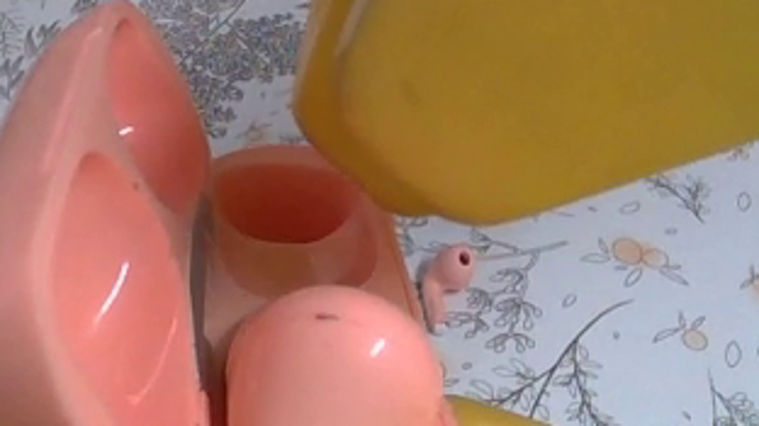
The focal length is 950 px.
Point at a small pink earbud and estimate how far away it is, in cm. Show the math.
Location: (332, 373)
Opposite edges: (227, 423), (436, 423)
Size in pixels = 436 - 227 = 209 px
True size ≈ 1.7 cm
Distance = focal length * true size / size in pixels = 950 * 1.7 / 209 = 7.7 cm
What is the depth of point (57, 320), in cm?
5.9
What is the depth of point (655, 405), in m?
0.294
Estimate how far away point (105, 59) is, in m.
0.078
